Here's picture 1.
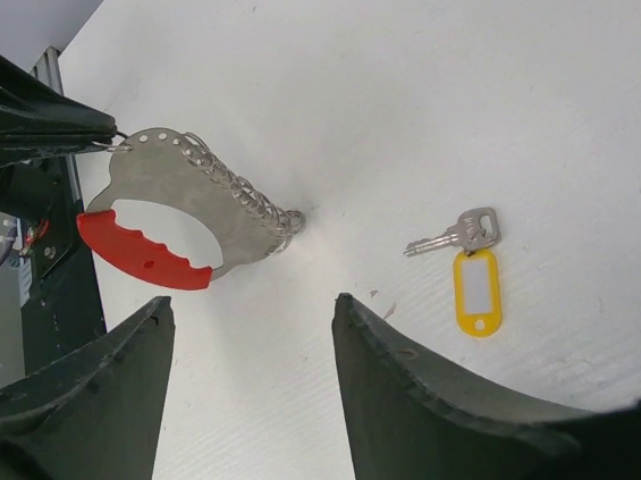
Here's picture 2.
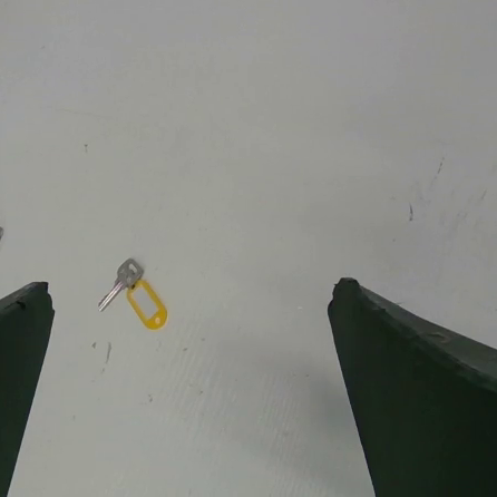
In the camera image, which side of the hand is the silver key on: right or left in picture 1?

Right.

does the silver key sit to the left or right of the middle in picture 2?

Left.

